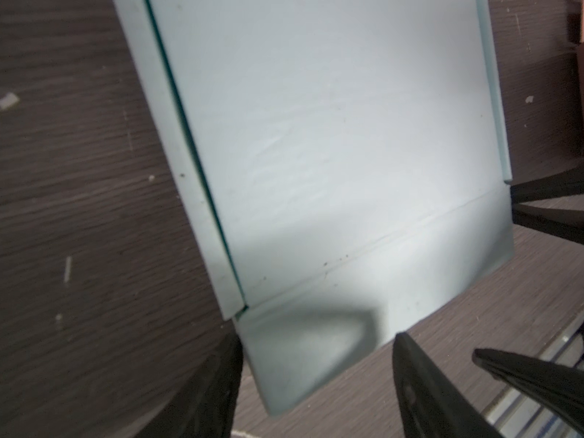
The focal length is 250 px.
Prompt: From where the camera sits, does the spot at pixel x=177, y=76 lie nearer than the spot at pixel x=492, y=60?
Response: yes

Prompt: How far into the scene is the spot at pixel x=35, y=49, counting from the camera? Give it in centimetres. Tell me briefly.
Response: 9.3 centimetres.

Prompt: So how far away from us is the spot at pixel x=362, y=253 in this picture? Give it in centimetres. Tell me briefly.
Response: Approximately 9.3 centimetres.

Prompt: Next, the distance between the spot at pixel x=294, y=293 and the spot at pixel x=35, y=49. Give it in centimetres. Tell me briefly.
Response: It comes to 12.1 centimetres.

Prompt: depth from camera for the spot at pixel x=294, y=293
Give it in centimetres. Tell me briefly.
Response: It's 8.6 centimetres away.

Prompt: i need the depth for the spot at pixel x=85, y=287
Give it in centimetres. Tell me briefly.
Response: I'd estimate 10.3 centimetres.

